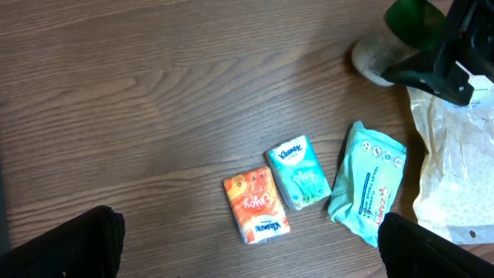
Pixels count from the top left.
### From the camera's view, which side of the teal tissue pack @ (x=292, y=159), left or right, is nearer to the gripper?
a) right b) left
b

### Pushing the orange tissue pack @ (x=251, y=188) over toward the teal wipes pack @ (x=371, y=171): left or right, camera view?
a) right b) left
a

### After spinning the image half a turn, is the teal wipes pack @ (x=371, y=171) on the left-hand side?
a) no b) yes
b

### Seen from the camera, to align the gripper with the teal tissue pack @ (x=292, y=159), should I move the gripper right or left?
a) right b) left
a

